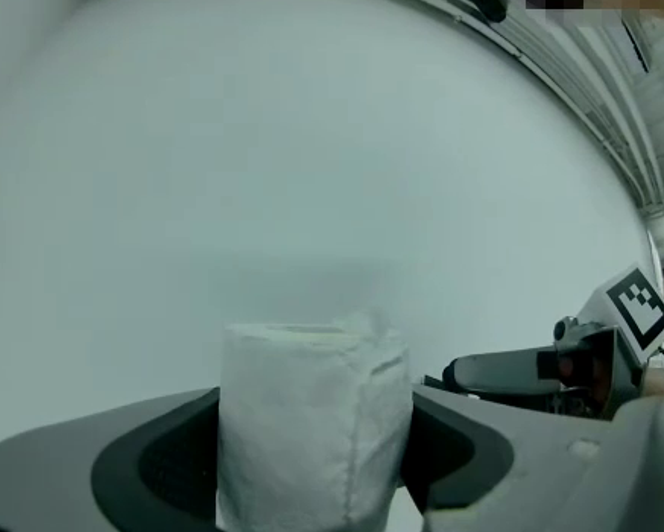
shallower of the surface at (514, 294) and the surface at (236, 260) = The surface at (236, 260)
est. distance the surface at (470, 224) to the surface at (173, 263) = 21.8 inches
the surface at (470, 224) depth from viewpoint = 17.9 inches
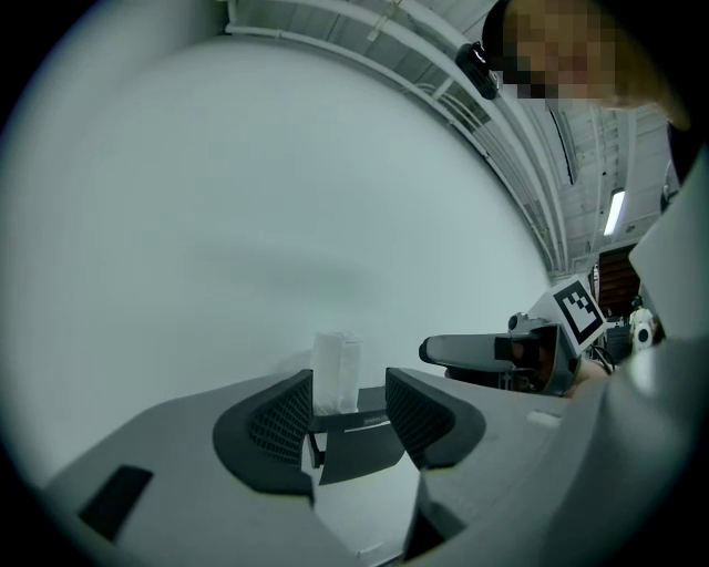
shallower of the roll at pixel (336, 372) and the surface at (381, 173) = The roll at pixel (336, 372)
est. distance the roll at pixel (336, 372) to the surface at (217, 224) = 11.5 inches
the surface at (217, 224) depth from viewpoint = 8.8 inches
